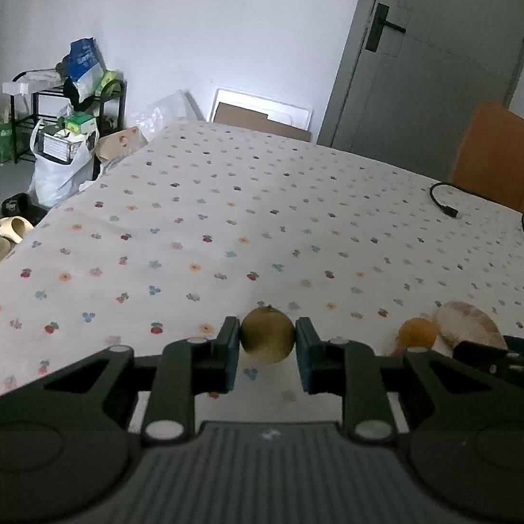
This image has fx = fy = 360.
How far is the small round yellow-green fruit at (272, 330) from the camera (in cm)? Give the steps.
Real span: about 2.2 cm
Edge pixels: (249, 354), (287, 316)
Span in pixels = sqrt((287 - 249)^2 + (354 - 316)^2) = 54 px
Depth = focal length * real span / span in pixels = 360 * 2.2 / 54 = 14.7 cm
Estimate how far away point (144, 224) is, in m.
0.240
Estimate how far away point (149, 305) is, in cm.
18.3
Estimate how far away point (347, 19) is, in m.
1.325
